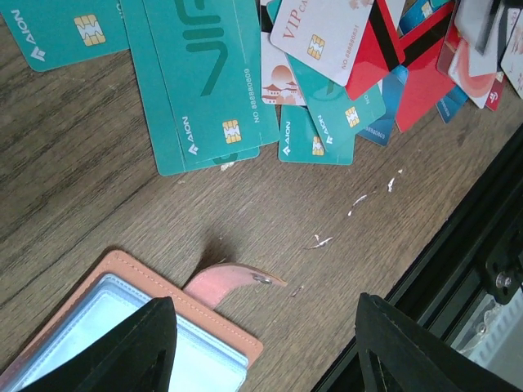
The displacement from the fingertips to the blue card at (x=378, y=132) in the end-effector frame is 0.074 metres right, 0.023 metres up and 0.136 metres forward.
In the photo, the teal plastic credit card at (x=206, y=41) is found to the left of the gripper.
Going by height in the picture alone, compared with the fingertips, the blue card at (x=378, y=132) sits higher.
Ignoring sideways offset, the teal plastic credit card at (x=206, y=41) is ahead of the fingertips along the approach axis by 0.097 metres.
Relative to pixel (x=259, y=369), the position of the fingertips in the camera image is higher.
